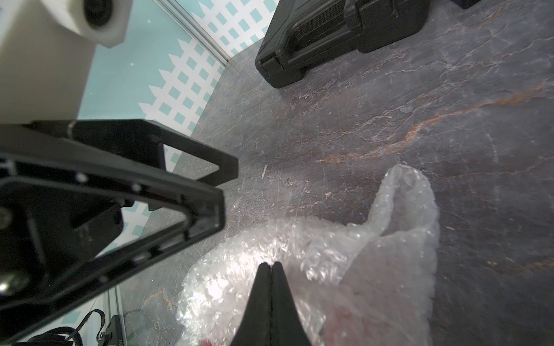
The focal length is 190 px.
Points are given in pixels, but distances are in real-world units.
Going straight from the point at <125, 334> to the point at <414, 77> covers 61.3 centimeters.
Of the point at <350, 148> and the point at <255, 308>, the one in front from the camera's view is the point at <255, 308>.
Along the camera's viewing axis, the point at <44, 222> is 7.1 centimeters out.
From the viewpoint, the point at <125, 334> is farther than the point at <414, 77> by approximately 17.6 centimeters.
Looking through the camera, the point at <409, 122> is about 18.9 centimeters away.
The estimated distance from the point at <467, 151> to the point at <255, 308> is 18.7 centimeters.
